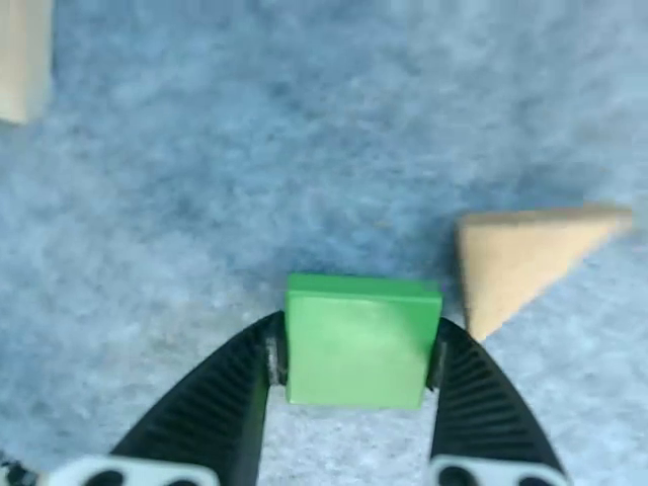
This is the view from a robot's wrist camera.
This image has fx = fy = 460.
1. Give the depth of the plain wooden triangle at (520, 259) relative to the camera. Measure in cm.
~10.9cm
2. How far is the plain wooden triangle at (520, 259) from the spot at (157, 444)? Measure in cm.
~8.6cm
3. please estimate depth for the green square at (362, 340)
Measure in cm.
~11.0cm
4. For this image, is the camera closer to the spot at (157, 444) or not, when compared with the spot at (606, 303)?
yes
